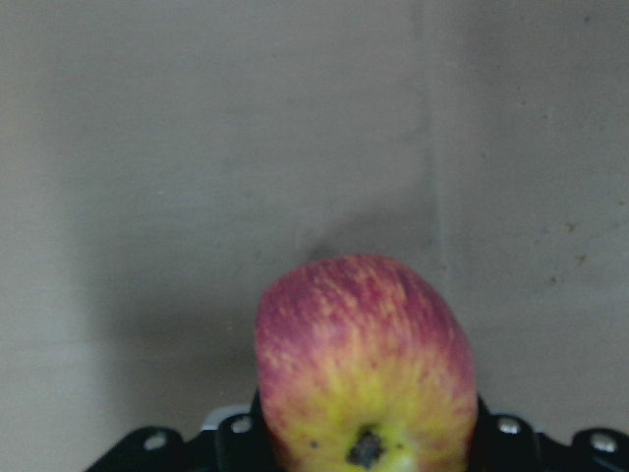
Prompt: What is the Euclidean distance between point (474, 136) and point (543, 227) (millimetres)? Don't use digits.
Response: Forty-four millimetres

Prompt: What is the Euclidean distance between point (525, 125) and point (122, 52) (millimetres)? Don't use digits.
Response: One hundred fifty-one millimetres

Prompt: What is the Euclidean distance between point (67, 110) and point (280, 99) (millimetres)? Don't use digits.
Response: Eighty-one millimetres

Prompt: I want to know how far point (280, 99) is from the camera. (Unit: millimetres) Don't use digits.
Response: One hundred sixty-nine millimetres

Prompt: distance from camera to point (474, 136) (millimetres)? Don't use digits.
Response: One hundred sixty-nine millimetres

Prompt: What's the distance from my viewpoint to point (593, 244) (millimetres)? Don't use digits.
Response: One hundred seventy-three millimetres

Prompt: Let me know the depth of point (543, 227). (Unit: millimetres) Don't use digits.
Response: One hundred seventy-three millimetres

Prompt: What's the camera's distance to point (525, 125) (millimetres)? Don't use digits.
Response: One hundred sixty-eight millimetres

